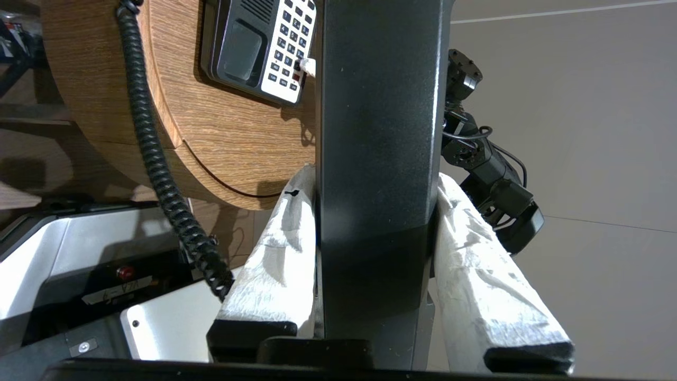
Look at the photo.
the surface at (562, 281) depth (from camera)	83.8 cm
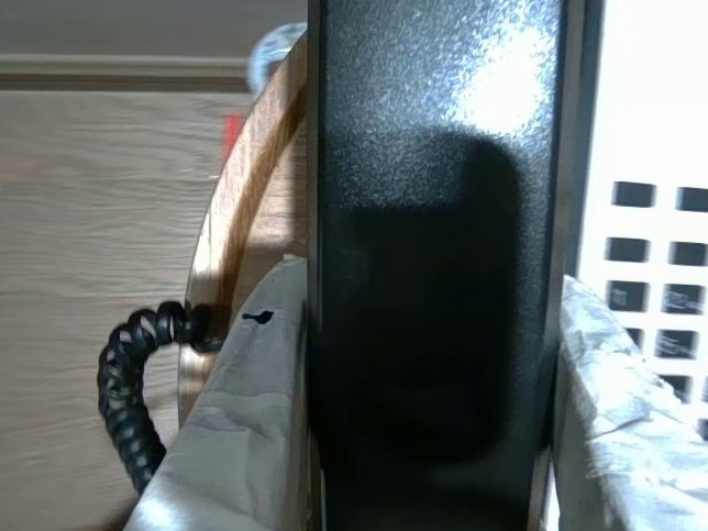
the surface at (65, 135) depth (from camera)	90.4 cm
